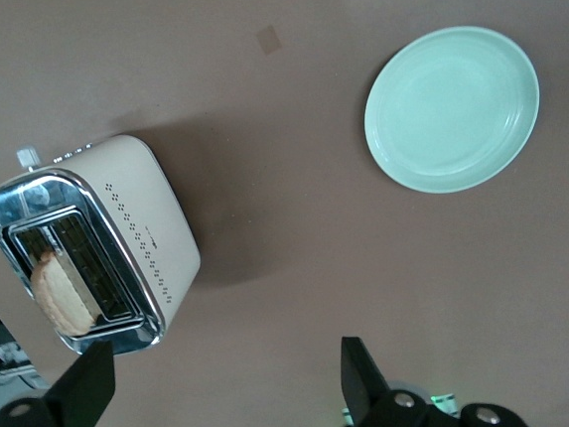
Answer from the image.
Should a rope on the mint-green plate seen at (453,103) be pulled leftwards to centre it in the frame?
yes

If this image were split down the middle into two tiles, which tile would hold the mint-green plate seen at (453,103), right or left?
right

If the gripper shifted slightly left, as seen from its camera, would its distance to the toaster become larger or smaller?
smaller

